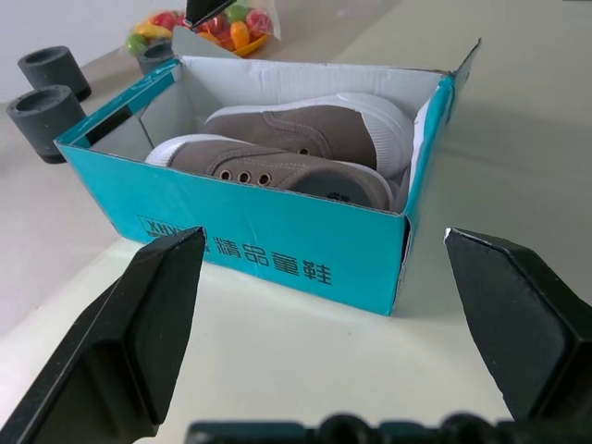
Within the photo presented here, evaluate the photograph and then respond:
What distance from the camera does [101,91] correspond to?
1.345 ft

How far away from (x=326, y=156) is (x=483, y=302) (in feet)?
0.50

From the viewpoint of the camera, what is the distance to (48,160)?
310mm

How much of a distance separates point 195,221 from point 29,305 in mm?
121

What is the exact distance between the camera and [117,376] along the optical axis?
6.1 centimetres

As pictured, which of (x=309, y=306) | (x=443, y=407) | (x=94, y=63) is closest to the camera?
(x=443, y=407)

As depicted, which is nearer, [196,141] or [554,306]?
[554,306]

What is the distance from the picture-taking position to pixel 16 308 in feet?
0.71

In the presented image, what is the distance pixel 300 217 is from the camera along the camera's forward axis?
158mm

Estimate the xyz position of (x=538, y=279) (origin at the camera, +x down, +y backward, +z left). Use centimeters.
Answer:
(1.1, -6.9, -4.7)

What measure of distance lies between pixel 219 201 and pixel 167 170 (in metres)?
0.03

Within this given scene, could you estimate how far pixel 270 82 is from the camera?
0.840 ft

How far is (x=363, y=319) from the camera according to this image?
187 mm

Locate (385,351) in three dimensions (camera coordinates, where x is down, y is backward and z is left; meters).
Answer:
(0.062, -0.173, -0.043)

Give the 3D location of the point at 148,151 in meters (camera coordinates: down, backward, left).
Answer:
(-0.051, -0.260, 0.105)

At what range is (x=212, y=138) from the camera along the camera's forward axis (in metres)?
0.21

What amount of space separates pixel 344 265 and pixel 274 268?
0.144ft

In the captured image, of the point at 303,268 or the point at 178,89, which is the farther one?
the point at 178,89

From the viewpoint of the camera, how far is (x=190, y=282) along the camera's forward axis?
0.09 meters

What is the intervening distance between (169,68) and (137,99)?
0.04 meters

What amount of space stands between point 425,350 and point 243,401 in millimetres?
87

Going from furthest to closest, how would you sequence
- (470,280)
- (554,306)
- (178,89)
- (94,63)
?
1. (94,63)
2. (178,89)
3. (470,280)
4. (554,306)
